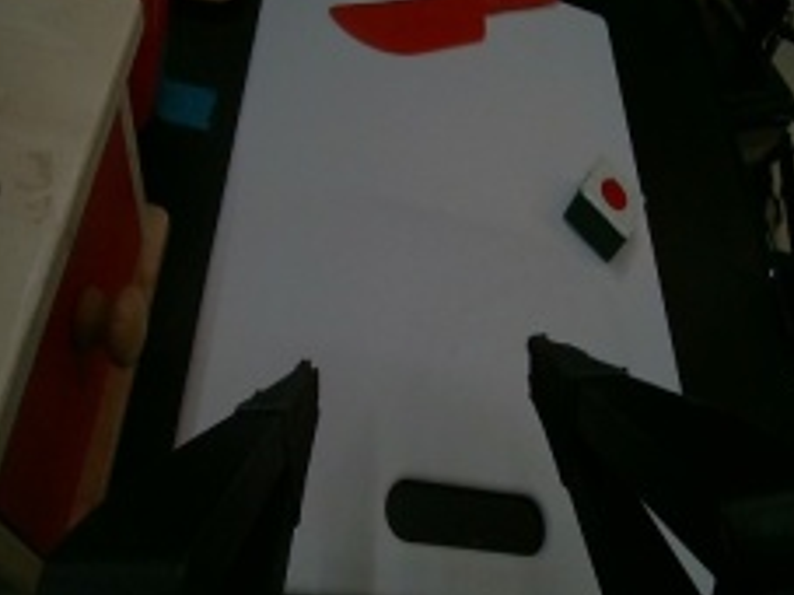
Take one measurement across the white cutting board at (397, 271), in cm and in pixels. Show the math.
True size ≈ 27.9 cm
Edge pixels: (220, 236), (665, 325)
Apparent size = √((665 − 220)² + (325 − 236)²) = 454 px
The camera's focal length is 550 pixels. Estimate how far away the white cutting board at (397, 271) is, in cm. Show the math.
Depth = focal length × true size ÷ apparent size = 550 × 27.9 ÷ 454 = 33.8 cm
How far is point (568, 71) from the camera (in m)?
0.439
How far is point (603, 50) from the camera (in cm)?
46.7
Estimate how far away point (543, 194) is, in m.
0.375
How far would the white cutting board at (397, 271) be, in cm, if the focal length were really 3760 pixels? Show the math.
Depth = focal length × true size ÷ apparent size = 3760 × 27.9 ÷ 454 = 231.1 cm
